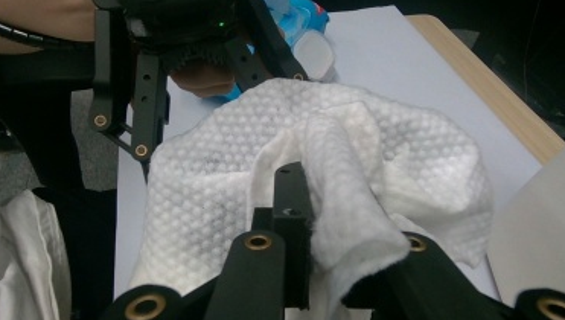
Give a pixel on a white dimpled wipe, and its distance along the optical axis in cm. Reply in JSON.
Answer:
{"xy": [317, 156], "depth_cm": 9.2}

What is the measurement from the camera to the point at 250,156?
115 millimetres

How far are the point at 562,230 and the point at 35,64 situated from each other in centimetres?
57.0

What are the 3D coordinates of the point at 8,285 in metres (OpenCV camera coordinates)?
(-0.254, 0.117, 0.303)

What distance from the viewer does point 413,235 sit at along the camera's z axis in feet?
0.24

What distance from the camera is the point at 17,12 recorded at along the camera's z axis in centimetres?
24.6

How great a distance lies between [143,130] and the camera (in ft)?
0.51

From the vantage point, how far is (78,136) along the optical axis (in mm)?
1310

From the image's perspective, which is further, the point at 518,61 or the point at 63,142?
the point at 518,61

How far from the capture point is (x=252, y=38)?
169mm

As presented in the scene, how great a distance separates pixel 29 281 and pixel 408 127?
392 millimetres

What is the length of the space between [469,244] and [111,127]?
15.5cm

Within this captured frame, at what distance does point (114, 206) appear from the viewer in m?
0.46

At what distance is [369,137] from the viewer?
105 millimetres

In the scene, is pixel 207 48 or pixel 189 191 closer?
pixel 189 191

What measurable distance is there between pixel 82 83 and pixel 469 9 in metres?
1.66

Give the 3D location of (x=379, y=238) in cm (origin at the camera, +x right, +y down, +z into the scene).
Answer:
(2.0, 1.6, 6.8)

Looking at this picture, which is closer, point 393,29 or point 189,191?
point 189,191
